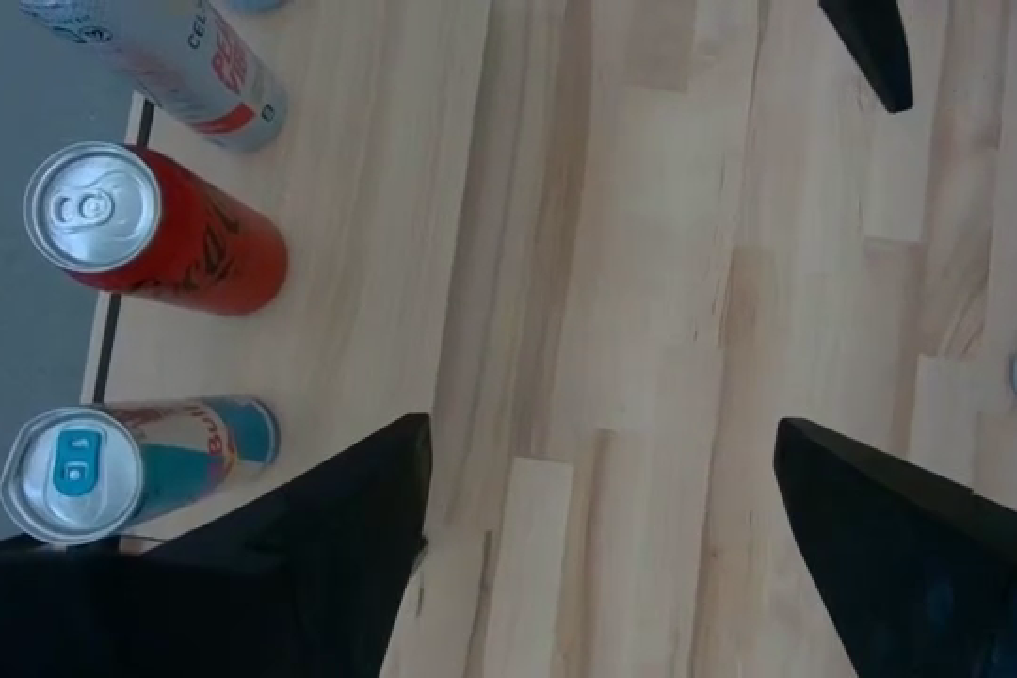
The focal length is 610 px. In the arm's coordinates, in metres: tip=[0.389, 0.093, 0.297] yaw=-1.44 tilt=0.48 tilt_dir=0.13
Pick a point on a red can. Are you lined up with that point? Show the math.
Red can: at (149, 234)
Going straight down, the gripper lands at: (581, 432)
Error right in the image ≈ -0.182 m
Error up in the image ≈ 0.082 m
Image right, in the arm's axes = (cos(yaw), sin(yaw)) = (cos(-1.44), sin(-1.44)) = (0.130, -0.991)
Image up, in the arm's axes = (-sin(yaw), cos(yaw)) = (0.991, 0.130)
Move = error right × image right + error up × image up = -0.182 × (0.130, -0.991) + 0.082 × (0.991, 0.130) = (0.058, 0.191) m
Target = tip + move = (0.389, 0.093) + (0.058, 0.191) = (0.447, 0.284) m
Length of the move = √(0.058² + 0.191²) = 0.200 m
Lined up (within 0.02 m)? 0.200 ≥ 0.02, so no
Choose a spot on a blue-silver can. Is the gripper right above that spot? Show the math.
Blue-silver can: at (130, 462)
Going straight down, the gripper lands at: (581, 432)
Error right in the image ≈ -0.178 m
Error up in the image ≈ -0.010 m
Image right, in the arm's axes = (cos(yaw), sin(yaw)) = (cos(-1.44), sin(-1.44)) = (0.130, -0.991)
Image up, in the arm's axes = (-sin(yaw), cos(yaw)) = (0.991, 0.130)
Move = error right × image right + error up × image up = -0.178 × (0.130, -0.991) + (-0.010) × (0.991, 0.130) = (-0.033, 0.175) m
Target = tip + move = (0.389, 0.093) + (-0.033, 0.175) = (0.356, 0.268) m
Length of the move = √((-0.033)² + 0.175²) = 0.178 m
Lined up (within 0.02 m)? 0.178 ≥ 0.02, so no
